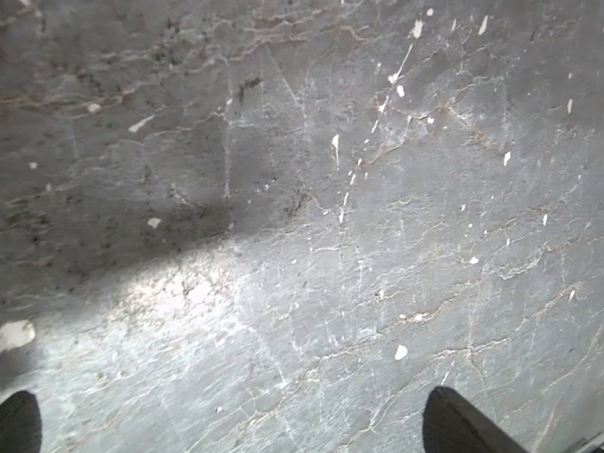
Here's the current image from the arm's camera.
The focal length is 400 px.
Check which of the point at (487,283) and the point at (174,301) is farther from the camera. Looks like the point at (487,283).
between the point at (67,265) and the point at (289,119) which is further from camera The point at (289,119) is the farther one.
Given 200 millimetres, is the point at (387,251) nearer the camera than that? yes
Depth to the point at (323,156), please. Roughly 136 millimetres.
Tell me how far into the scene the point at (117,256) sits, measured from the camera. 103 millimetres or so.
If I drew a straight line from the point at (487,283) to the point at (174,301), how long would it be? Close to 170 millimetres.
